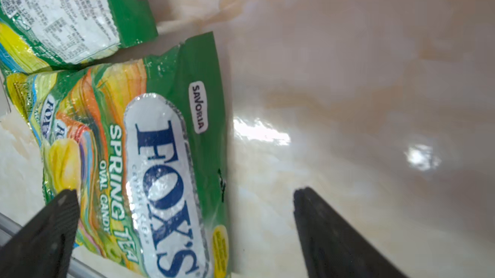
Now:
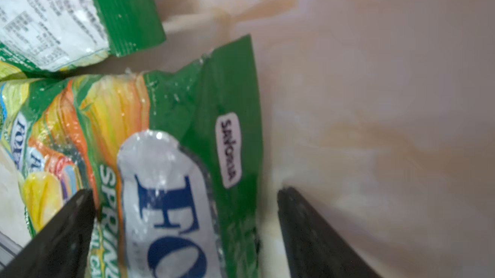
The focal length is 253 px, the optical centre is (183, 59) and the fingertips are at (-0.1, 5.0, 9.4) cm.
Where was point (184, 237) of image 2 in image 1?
[168, 165]
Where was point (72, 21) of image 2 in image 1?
[95, 24]
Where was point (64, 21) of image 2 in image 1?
[88, 24]
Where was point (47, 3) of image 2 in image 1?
[78, 11]
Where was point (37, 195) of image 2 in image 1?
[59, 157]
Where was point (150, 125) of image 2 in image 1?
[146, 90]
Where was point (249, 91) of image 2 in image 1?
[213, 69]
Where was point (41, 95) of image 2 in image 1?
[66, 80]
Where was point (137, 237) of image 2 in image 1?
[136, 169]
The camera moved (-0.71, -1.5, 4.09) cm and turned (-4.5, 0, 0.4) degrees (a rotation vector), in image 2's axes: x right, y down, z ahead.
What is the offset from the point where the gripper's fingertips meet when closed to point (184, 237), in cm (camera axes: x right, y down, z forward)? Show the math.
Same point in image 1: (168, 165)
Lens distortion: small
With the camera's turn undone = (168, 165) rotated by (4.5, 0, -0.4) degrees = (169, 142)
Disparity in y = 142 − 237 = -95 px
Pixels from centre = 142 − 59 = 83 px
Depth = (focal length × move down − pixels from centre × move ahead) / disparity = (253 × (-1.5) − 83 × 4.09) / (-95) = (-379.5 − 339.47) / (-95) = -718.97 / (-95) = 7.6 cm
Right of the camera ≈ 0.0 cm
Down from the camera ≈ 5.0 cm
Offset = (right, down, depth) − fingertips = (0.0, 5.0, 7.6) − (-0.1, 5.0, 9.4) = (0.1, 0.0, -1.8) cm
Is that point where the fingertips would close? yes
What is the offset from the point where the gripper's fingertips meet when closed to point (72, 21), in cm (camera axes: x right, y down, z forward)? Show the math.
Same point in image 1: (95, 24)
Lens distortion: small
With the camera's turn undone = (95, 24) rotated by (4.5, 0, -0.4) degrees = (93, 4)
Disparity in x = 93 − 72 = 21 px
Pixels from centre = 93 − 183 = -90 px
Depth = (focal length × move right − pixels from centre × move ahead) / disparity = (253 × (-0.71) − (-90) × 4.09) / 21 = (-179.63 − (-368.1)) / 21 = 188.47 / 21 = 9.0 cm
Right of the camera = (x − centre x) × depth / focal length = (72 − 183) × 9.0 / 253 = -3.9 cm
Down from the camera = (y − centre y) × depth / focal length = (21 − 59) × 9.0 / 253 = -1.4 cm
Offset = (right, down, depth) − fingertips = (-3.9, -1.4, 9.0) − (-0.1, 5.0, 9.4) = (-3.8, -6.4, -0.4) cm
Is that point where the fingertips would close? no
